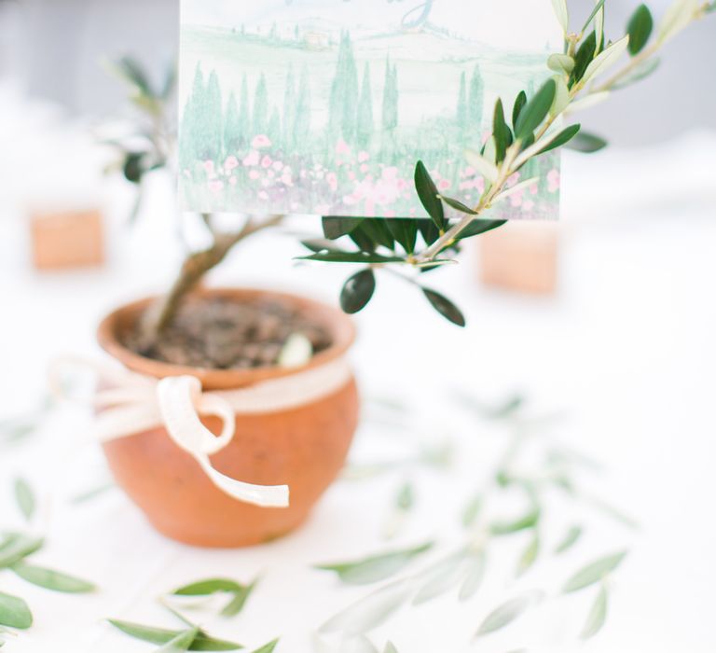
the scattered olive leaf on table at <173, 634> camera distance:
499 millimeters
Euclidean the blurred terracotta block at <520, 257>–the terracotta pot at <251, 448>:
418 millimeters
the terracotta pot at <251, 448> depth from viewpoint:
529 millimeters
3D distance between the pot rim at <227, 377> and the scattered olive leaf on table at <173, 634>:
107 millimeters
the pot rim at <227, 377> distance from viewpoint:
523 millimeters
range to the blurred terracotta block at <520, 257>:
901 millimeters
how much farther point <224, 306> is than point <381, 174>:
152 millimeters
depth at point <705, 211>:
1080 millimeters
